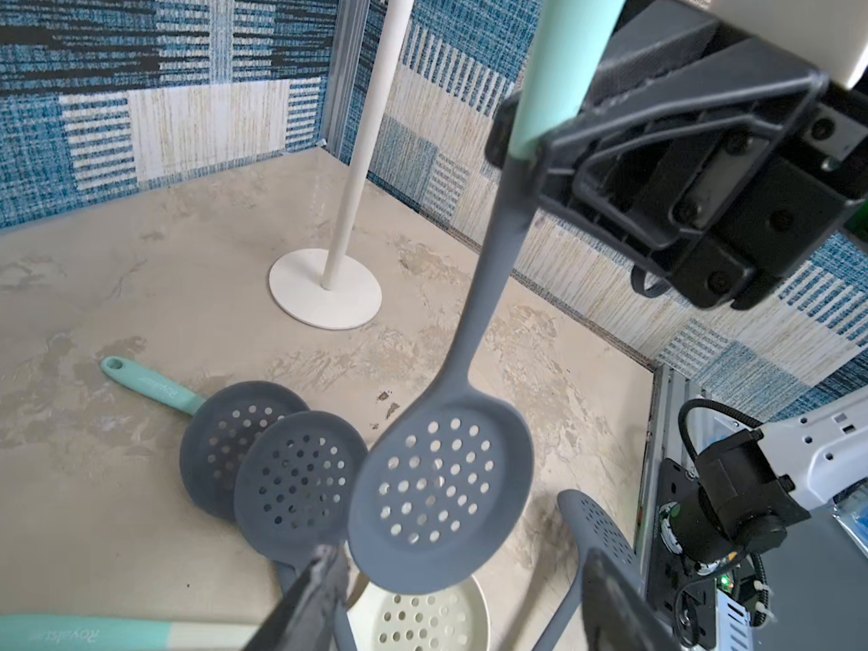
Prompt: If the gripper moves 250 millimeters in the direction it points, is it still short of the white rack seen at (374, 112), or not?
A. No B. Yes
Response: B

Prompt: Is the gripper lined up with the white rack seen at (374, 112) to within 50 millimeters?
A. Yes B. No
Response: B

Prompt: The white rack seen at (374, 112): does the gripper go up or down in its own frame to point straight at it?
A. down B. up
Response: B

